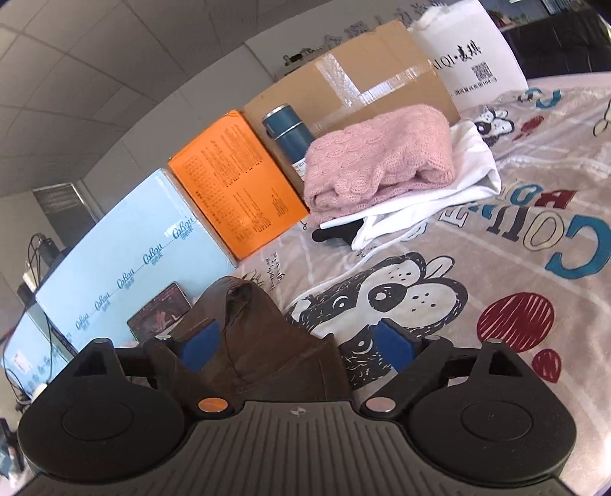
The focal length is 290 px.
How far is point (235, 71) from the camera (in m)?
3.236
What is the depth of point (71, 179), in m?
3.060
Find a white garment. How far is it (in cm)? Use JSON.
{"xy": [439, 191], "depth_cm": 27.1}
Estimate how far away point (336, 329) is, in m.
0.231
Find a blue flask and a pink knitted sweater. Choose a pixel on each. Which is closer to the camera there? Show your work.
Blue flask: at (290, 134), depth ≈ 48.6 cm
Pink knitted sweater: at (382, 160), depth ≈ 28.5 cm
Comparison: 28.5 < 48.6
Answer: pink knitted sweater
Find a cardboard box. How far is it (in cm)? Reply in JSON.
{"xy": [355, 84], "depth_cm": 50.3}
